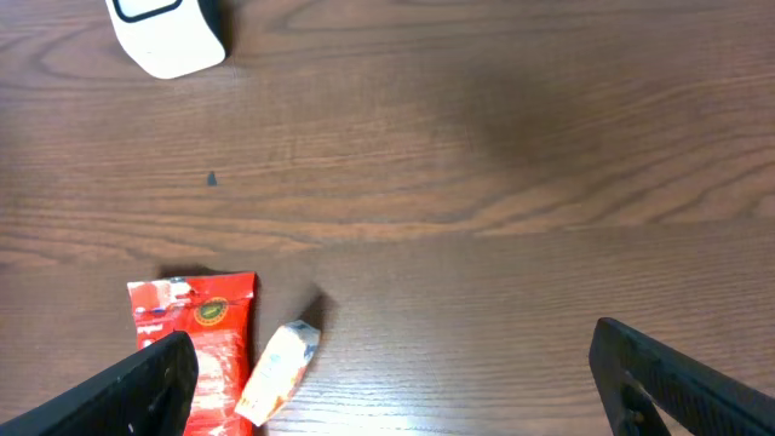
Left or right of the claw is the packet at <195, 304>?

Left

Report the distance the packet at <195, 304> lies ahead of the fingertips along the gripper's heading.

Approx. 210 millimeters

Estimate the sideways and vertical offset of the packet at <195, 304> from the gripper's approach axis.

Left: 168 millimeters / down: 144 millimeters

